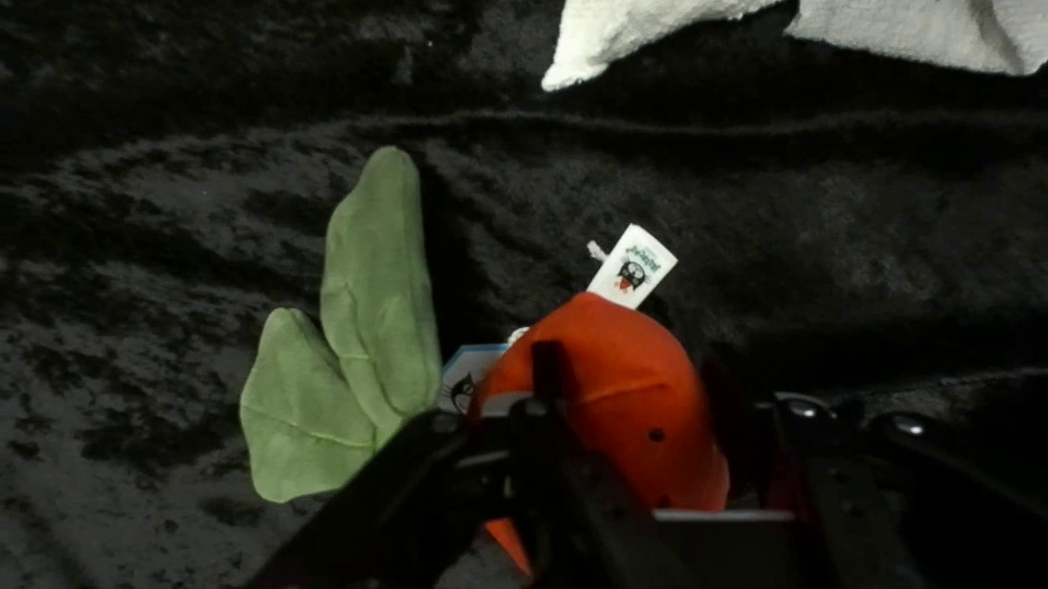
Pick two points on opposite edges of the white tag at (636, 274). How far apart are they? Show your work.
Real size ≈ 1.8 cm
Opposite edges: (608, 254), (654, 287)
Apparent size = √((654 − 608)² + (287 − 254)²) = 57 px
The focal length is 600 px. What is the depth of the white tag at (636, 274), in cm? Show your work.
Depth = focal length × real size / apparent size = 600 × 1.8 / 57 = 18.9 cm
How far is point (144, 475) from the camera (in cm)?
23.3
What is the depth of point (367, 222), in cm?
18.2
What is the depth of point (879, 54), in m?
0.170
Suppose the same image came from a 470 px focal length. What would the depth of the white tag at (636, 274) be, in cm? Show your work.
Depth = focal length × real size / apparent size = 470 × 1.8 / 57 = 14.8 cm
